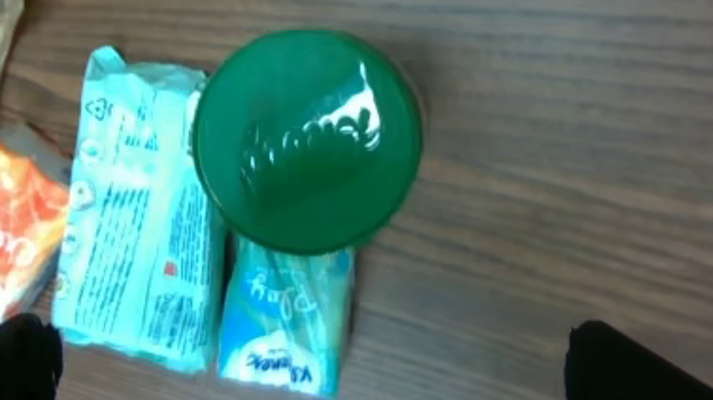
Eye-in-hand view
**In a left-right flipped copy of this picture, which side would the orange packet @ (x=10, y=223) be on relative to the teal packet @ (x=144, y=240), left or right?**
right

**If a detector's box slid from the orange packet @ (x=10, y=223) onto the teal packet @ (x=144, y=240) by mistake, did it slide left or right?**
right

